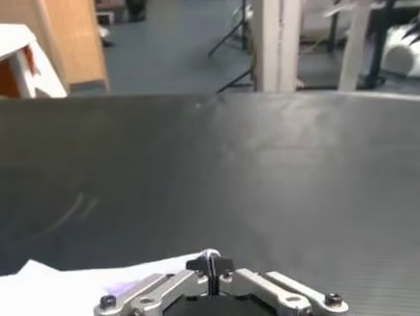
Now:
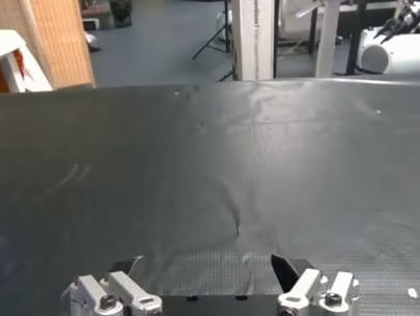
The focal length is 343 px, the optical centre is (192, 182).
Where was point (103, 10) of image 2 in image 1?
[117, 4]
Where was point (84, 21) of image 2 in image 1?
[98, 15]
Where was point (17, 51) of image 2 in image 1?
[27, 47]
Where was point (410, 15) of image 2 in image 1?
out of view
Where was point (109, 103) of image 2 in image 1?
[122, 115]
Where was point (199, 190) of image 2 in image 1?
[231, 238]
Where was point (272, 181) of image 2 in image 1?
[322, 229]
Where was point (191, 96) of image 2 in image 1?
[215, 110]
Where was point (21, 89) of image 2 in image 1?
[30, 89]
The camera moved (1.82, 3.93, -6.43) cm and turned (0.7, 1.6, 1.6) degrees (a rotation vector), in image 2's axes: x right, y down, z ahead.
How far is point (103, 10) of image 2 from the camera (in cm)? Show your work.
Match in image 1: (117, 4)
Lens distortion: small
Corrected for the turn = (117, 4) rotated by (-0.7, -1.6, -1.6) degrees = (102, 10)
Disparity in x = 102 - 103 = -1 px, too small to triangulate
Depth by eye ≈ 461.6 cm
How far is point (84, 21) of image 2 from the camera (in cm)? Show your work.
Match in image 1: (98, 15)
Lens distortion: small
Corrected for the turn = (98, 15) rotated by (-0.7, -1.6, -1.6) degrees = (84, 22)
Disparity in y = 22 - 21 = 1 px, too small to triangulate
Depth by eye ≈ 436.4 cm
